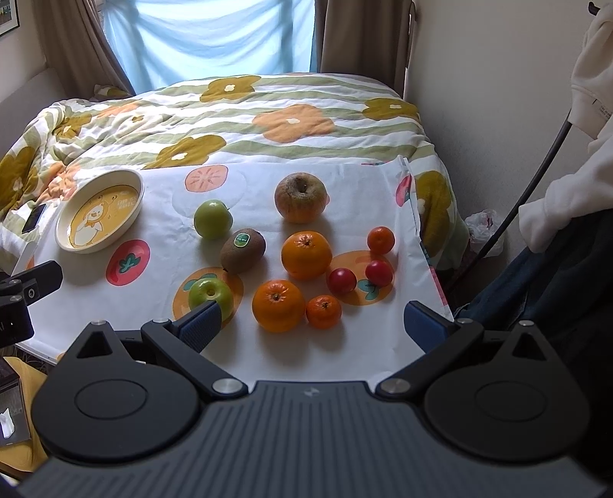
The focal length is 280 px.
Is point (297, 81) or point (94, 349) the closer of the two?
point (94, 349)

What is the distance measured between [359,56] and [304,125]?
0.755m

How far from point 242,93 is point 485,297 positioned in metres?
1.193

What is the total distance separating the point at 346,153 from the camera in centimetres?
84.5

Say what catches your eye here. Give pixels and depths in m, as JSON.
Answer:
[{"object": "brownish apple", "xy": [301, 197], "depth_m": 0.376}, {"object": "white fruit-print cloth", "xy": [268, 345], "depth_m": 0.302}, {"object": "kiwi", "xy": [242, 250], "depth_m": 0.344}]

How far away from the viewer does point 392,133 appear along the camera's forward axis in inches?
34.92

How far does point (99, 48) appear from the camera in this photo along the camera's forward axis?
108.0cm

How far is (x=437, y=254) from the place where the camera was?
715 millimetres

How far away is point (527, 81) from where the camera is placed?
20.87 inches

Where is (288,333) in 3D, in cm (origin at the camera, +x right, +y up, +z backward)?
(-2.4, -11.2, -31.1)

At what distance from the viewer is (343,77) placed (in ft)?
4.129

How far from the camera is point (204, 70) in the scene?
4.742ft

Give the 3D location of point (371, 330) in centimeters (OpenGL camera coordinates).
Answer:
(7.1, -11.0, -31.4)

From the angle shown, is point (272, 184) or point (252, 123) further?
point (252, 123)

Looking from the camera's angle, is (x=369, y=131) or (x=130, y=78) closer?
(x=369, y=131)

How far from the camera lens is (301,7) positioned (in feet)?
4.011

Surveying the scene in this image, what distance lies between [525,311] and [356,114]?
3.073ft

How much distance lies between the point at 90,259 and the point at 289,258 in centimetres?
33.5
